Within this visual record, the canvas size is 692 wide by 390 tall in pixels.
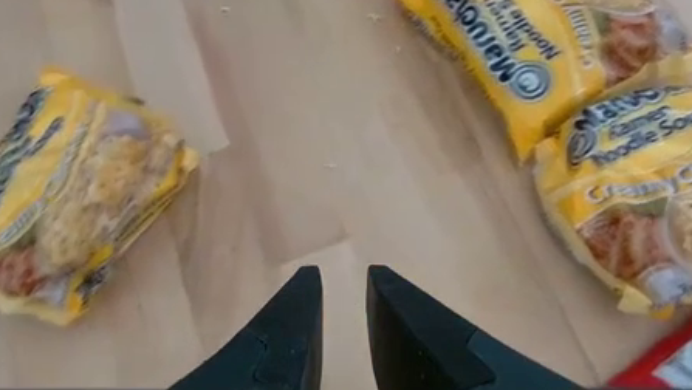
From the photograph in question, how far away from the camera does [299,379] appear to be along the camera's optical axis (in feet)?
0.198

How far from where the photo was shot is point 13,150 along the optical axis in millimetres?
254

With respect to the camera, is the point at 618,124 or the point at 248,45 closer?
the point at 618,124

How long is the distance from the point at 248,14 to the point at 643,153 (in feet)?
0.812

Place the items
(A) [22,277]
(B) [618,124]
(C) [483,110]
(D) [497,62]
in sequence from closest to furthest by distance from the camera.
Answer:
1. (A) [22,277]
2. (B) [618,124]
3. (D) [497,62]
4. (C) [483,110]

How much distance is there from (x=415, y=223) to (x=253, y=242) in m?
0.091

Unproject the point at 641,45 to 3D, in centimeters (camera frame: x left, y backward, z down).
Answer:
(-16.1, -29.0, -8.2)

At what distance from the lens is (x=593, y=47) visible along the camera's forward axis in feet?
0.937

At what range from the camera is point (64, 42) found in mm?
321

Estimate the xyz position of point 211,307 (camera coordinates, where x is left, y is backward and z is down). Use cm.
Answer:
(7.2, -26.3, 6.0)

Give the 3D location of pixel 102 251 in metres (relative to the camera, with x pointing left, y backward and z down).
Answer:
(0.121, -0.240, 0.028)

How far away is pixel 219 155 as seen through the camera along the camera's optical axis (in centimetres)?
29.6

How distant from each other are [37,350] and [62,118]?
0.409ft

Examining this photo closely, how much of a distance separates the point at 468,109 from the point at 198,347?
0.685 ft

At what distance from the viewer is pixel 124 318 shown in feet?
0.847

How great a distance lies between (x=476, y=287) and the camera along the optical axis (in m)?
0.275

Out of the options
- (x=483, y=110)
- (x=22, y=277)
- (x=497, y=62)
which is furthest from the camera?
(x=483, y=110)

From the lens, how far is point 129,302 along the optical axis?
0.858 feet

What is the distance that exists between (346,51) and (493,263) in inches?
6.27

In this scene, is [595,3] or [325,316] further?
[595,3]

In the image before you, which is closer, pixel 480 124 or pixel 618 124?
pixel 618 124

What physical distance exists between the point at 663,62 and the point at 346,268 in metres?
0.210

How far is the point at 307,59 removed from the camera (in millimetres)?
324
